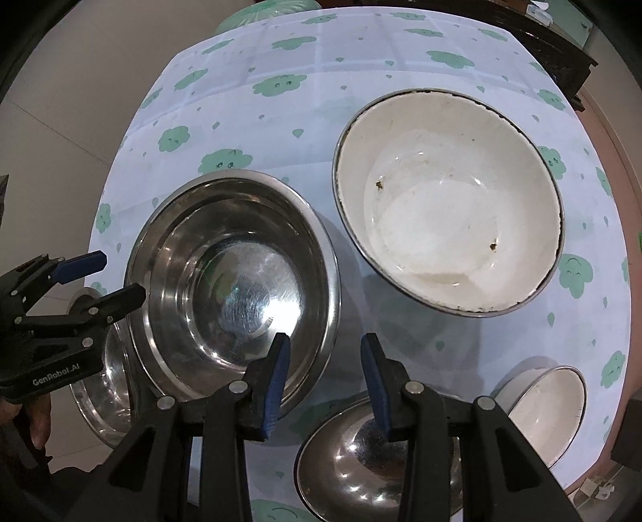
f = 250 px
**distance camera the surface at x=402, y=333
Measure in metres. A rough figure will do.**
about 0.17 metres

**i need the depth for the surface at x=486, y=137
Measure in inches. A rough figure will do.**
about 6 inches

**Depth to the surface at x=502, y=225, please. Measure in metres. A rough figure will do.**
about 0.17 metres

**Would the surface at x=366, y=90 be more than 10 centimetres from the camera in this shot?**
yes

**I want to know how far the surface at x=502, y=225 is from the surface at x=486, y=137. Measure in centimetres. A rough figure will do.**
about 8 centimetres

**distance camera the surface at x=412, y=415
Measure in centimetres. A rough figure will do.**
about 6 centimetres

